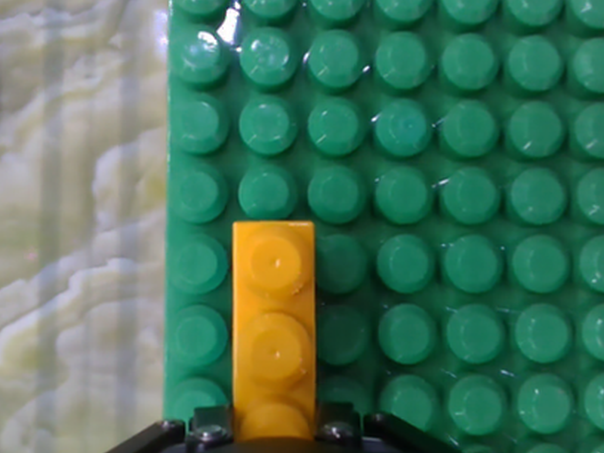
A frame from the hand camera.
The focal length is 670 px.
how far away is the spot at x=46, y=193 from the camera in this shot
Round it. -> 35 cm.
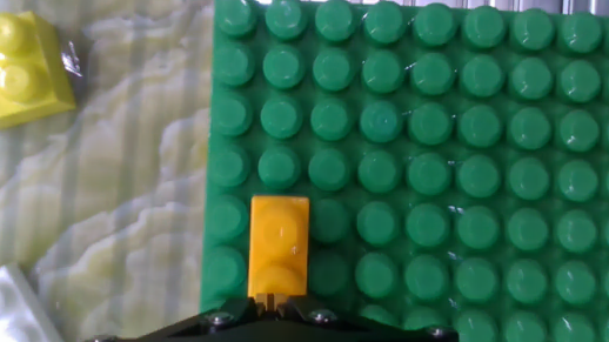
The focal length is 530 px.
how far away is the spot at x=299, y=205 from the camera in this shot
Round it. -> 28 cm.
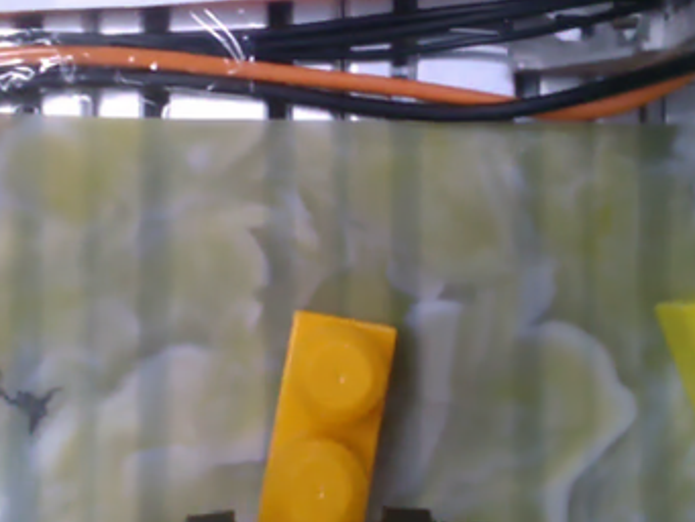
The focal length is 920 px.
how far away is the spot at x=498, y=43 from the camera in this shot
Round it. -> 29 cm.
